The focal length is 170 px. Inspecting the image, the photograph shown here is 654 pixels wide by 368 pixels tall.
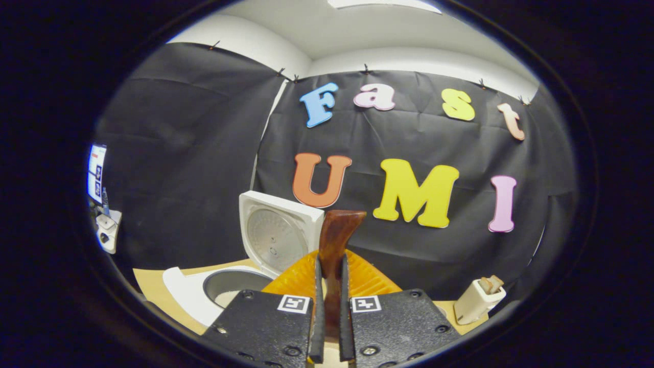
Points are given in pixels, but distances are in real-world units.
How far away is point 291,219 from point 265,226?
8.5 centimetres

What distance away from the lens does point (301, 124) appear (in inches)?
37.96

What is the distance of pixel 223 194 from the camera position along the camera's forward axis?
0.860m

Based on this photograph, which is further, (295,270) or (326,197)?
(326,197)

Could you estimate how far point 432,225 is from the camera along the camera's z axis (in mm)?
601

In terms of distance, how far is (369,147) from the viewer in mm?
771

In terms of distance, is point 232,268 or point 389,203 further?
point 389,203

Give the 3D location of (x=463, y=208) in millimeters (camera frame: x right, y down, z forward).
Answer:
(601, 108, 544)

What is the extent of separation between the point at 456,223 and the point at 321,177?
715mm

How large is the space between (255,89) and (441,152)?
125.8cm

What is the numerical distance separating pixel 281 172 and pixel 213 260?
0.847m

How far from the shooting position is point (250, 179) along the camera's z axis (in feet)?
3.163

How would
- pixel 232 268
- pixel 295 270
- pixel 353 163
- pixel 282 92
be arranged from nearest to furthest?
pixel 295 270, pixel 232 268, pixel 353 163, pixel 282 92

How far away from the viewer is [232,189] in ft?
2.904

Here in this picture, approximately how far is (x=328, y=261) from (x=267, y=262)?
13.43 inches

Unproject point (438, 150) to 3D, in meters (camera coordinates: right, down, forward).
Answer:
(0.515, -0.194, 0.625)

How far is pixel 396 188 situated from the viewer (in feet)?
2.274

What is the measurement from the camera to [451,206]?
0.573 meters

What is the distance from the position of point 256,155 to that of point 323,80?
79.3 centimetres

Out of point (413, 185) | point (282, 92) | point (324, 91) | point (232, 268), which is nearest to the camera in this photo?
point (232, 268)

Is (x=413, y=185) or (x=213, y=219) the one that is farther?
(x=213, y=219)

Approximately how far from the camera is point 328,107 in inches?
35.84

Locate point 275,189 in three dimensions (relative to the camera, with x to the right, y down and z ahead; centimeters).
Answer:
(-32.2, 1.6, 94.3)
